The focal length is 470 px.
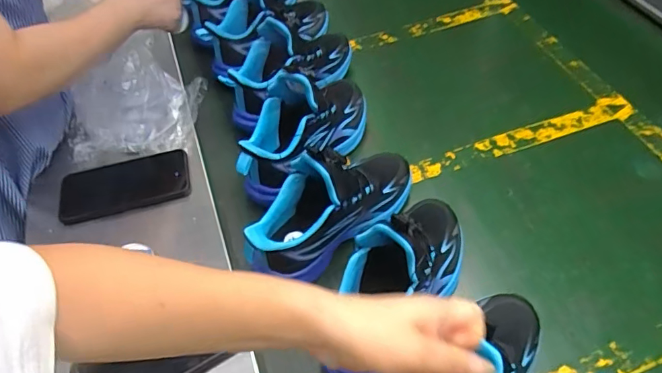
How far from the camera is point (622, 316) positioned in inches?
20.23

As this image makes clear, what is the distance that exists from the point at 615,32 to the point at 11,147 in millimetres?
1016

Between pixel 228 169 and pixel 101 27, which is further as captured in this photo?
pixel 228 169

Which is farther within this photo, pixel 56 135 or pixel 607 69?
pixel 607 69

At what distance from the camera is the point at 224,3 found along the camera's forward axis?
0.80 m

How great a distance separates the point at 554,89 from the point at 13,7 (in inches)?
29.85

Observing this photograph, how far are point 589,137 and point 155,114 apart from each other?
0.64 m

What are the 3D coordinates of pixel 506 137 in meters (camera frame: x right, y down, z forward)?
(0.255, -0.072, 0.686)

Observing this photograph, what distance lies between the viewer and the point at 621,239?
57.2 centimetres

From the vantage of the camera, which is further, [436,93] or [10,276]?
[436,93]

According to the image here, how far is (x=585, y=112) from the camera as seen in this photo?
0.71 m

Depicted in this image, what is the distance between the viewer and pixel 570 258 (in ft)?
1.84

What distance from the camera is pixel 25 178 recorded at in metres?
0.64

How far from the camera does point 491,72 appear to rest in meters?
0.81

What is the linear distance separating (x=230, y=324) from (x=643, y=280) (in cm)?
48.5

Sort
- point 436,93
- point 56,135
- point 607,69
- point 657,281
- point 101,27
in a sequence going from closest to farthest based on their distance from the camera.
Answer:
point 657,281
point 101,27
point 56,135
point 436,93
point 607,69

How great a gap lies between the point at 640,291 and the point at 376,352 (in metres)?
0.41

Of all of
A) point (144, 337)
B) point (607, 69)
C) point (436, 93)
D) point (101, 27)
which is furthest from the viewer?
point (607, 69)

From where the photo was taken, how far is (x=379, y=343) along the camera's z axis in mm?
276

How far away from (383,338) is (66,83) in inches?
19.17

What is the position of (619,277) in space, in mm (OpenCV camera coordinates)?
(331, 104, 542)

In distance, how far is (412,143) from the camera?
2.300 feet

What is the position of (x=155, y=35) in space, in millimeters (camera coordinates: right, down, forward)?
(-322, -277, 868)
